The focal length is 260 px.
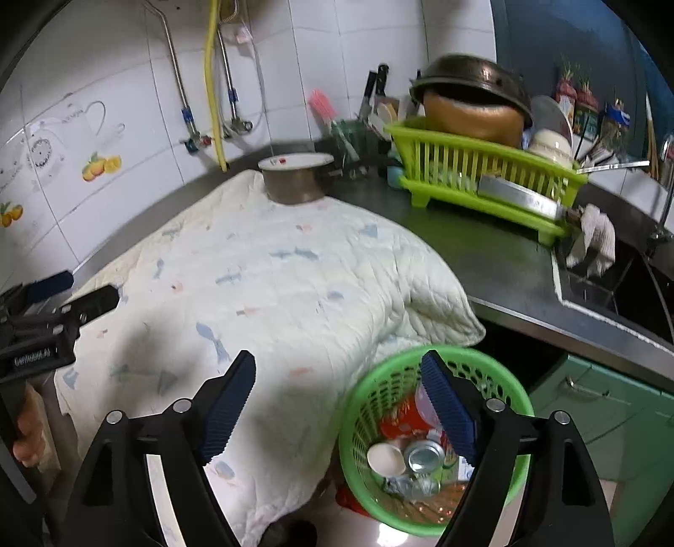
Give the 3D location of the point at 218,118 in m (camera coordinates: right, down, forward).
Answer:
(-0.304, -0.436, 0.517)

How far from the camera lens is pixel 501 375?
0.30 meters

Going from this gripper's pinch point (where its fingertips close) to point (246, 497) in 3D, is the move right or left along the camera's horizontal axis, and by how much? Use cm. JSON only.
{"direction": "left", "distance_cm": 9.1}

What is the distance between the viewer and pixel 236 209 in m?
0.62

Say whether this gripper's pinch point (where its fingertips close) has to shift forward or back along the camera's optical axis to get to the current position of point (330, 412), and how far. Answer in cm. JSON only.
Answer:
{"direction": "forward", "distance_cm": 14.8}

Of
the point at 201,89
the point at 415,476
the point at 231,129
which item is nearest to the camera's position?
the point at 415,476

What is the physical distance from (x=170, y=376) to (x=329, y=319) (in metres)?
0.23

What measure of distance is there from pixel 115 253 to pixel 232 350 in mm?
397

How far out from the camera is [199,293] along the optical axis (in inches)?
15.58

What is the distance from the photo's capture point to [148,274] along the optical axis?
1.518ft

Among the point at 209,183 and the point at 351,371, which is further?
the point at 209,183

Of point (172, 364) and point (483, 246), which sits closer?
point (172, 364)

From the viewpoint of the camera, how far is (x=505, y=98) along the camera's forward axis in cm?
28.3

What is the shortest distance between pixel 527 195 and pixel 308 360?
17.58 inches

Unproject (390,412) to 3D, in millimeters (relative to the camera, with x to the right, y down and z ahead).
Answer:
(92, 213, 393)

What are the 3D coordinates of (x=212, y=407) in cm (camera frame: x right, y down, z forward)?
(-4.0, 4.0, 7.1)

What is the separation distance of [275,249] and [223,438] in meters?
0.41

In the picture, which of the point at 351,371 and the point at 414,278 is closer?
the point at 351,371

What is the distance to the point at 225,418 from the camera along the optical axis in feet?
0.25

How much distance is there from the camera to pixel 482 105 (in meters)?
0.32

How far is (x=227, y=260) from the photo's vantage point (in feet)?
1.49

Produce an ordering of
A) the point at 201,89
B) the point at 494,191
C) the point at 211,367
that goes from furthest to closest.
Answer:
the point at 201,89, the point at 494,191, the point at 211,367

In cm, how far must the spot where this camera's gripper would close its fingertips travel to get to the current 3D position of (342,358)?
17.2

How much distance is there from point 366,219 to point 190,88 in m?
0.55

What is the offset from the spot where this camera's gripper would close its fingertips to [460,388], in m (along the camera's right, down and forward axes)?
(0.043, 0.000, -0.050)

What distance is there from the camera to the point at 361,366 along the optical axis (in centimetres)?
33.7

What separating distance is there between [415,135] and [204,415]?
0.51 meters
